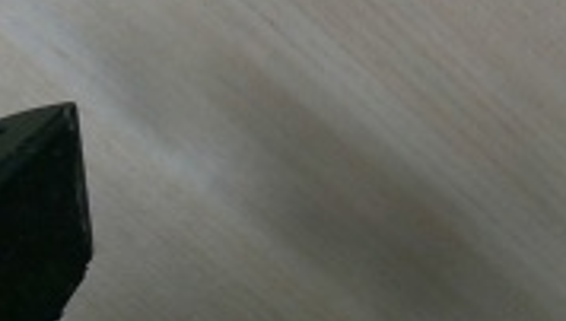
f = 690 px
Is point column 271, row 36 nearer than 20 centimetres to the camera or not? Yes.
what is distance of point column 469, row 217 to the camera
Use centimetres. About 13.3 centimetres.
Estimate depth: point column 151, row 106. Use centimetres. About 12.8 centimetres.
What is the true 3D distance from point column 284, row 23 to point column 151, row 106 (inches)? About 1.1 inches.
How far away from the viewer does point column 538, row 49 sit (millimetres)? About 122 millimetres.
